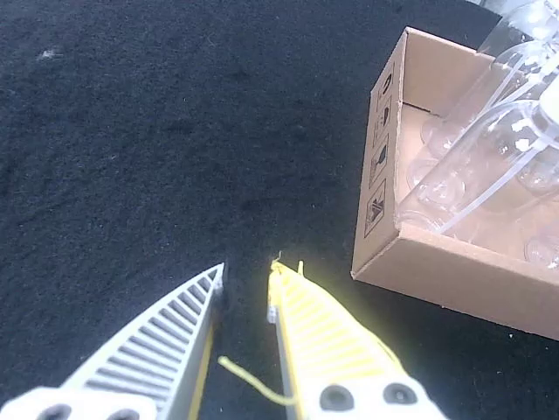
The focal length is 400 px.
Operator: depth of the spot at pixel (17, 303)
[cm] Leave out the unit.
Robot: 17.0
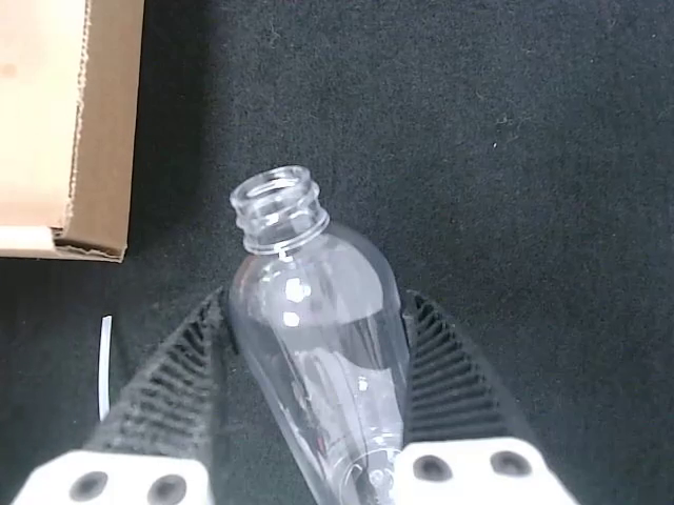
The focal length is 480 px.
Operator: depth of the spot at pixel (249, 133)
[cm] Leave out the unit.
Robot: 19.2
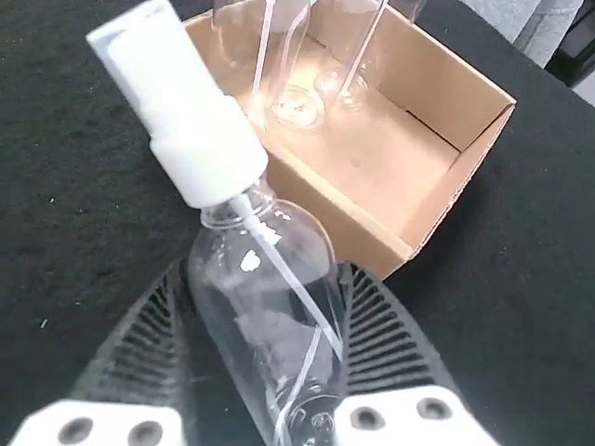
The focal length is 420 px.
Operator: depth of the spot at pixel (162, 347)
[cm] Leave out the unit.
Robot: 9.9
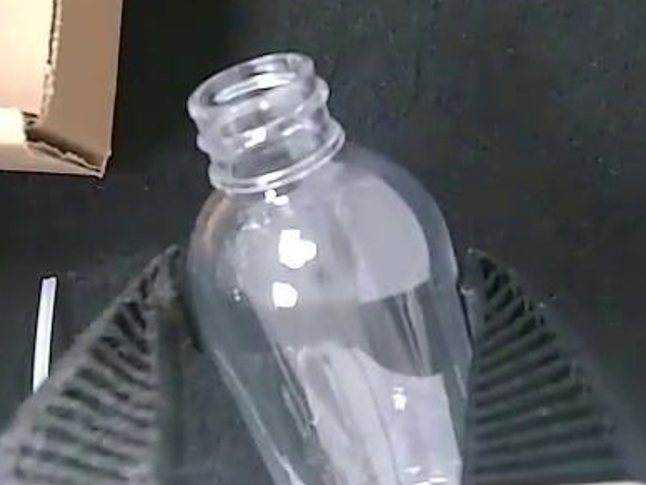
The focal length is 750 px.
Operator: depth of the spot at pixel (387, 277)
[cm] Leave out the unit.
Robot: 12.6
